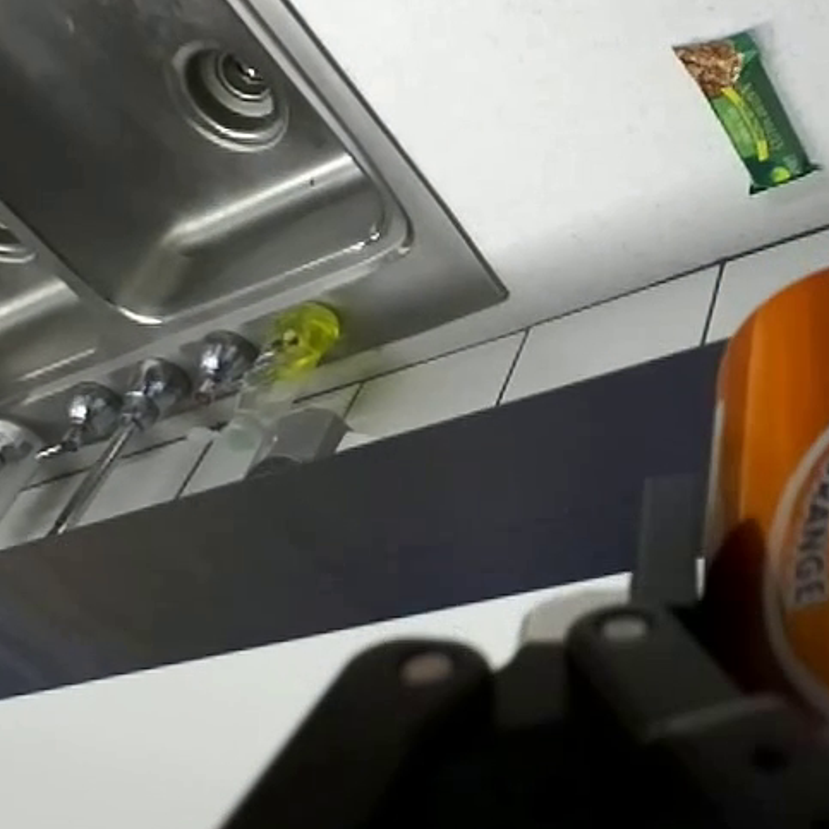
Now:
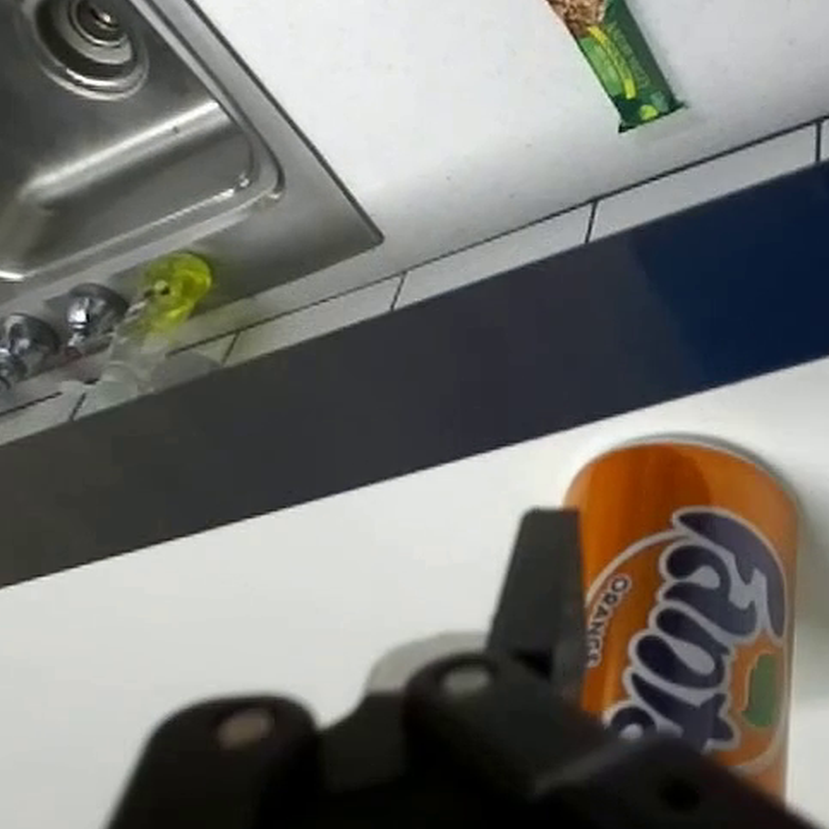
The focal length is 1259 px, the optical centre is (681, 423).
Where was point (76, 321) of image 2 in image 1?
[208, 367]
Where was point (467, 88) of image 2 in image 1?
[598, 147]
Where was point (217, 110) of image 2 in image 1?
[351, 164]
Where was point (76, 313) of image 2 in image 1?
[208, 359]
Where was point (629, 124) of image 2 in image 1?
[760, 186]
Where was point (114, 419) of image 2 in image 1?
[219, 500]
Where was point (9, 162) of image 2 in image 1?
[153, 210]
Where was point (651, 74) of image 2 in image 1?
[785, 136]
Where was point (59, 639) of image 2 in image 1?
[150, 733]
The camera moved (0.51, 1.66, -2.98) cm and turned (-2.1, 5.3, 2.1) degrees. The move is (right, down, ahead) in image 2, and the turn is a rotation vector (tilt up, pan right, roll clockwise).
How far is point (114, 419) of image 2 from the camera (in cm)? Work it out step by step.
Match in image 1: (219, 500)
Lens distortion: small
Without the rotation = (219, 500) rotated by (2.1, -5.3, -2.1) degrees = (85, 476)
Shift in y = 476 - 419 = 57 px
Pixels from centre = 476 - 423 = 53 px
Depth = (focal length * move down - pixels from centre * move ahead) / shift = (1259 * 1.66 - 53 * (-2.98)) / 57 = (2089.94 - (-157.94)) / 57 = 2247.88 / 57 = 39.4 cm
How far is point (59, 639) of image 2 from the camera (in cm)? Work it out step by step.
Match in image 1: (150, 733)
Lens distortion: small
Without the rotation = (150, 733) rotated by (2.1, -5.3, -2.1) degrees = (24, 719)
Shift in y = 719 - 639 = 80 px
Pixels from centre = 719 - 423 = 296 px
Depth = (focal length * move down - pixels from centre * move ahead) / shift = (1259 * 1.66 - 296 * (-2.98)) / 80 = (2089.94 - (-882.08)) / 80 = 2972.02 / 80 = 37.2 cm
